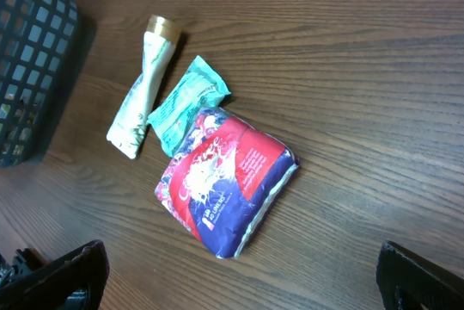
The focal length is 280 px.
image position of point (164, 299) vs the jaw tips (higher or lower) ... lower
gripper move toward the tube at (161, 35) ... left: 116 mm, up: 60 mm, forward: 362 mm
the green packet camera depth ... 356 mm
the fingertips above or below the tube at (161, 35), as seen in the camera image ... below
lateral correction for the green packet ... left
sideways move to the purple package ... left: 10 mm
